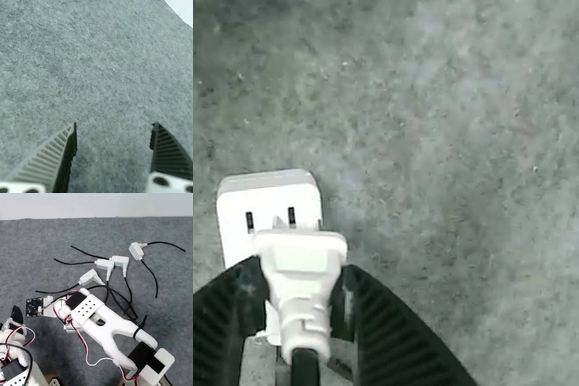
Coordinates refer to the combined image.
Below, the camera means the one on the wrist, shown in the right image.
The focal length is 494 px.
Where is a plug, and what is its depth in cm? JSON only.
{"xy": [298, 277], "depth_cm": 12.5}
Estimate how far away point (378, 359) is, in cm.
9.7
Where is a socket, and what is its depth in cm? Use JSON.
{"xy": [266, 211], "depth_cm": 14.4}
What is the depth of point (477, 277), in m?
0.180
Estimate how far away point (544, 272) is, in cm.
18.3
